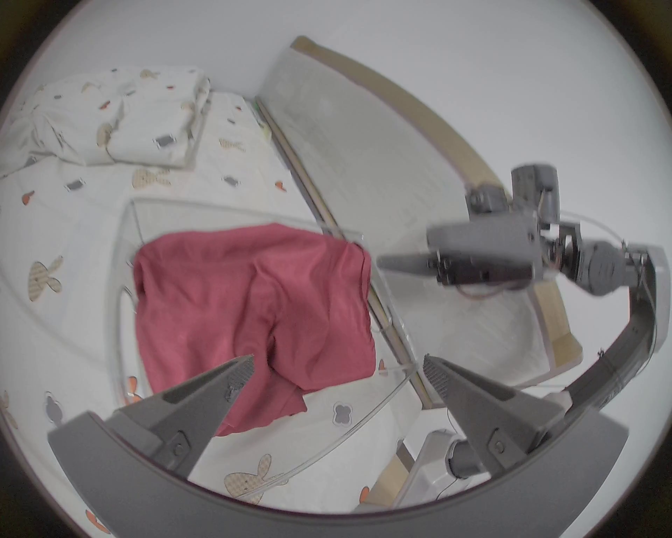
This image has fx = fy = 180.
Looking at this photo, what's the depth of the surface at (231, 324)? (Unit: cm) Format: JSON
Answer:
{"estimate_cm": 15}
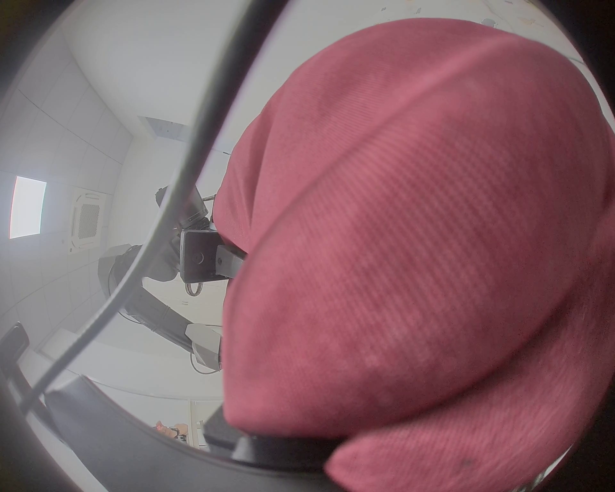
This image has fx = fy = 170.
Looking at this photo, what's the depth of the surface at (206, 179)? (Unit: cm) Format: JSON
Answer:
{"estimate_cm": 292}
